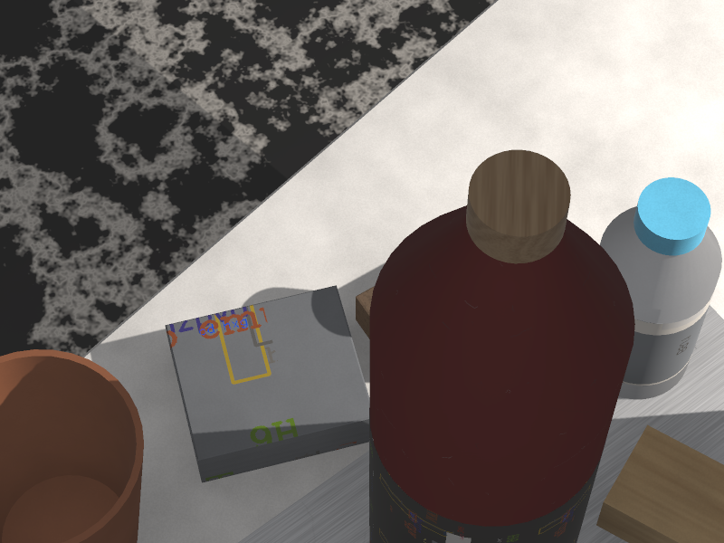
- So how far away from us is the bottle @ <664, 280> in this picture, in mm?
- Approximately 746 mm.
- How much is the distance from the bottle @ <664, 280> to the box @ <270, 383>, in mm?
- Approximately 185 mm.
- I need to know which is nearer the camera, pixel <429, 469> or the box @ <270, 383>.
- Pixel <429, 469>.
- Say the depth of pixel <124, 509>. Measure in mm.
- Approximately 710 mm.
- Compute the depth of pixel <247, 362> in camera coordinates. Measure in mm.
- Approximately 813 mm.
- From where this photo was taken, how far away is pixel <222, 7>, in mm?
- Approximately 1836 mm.
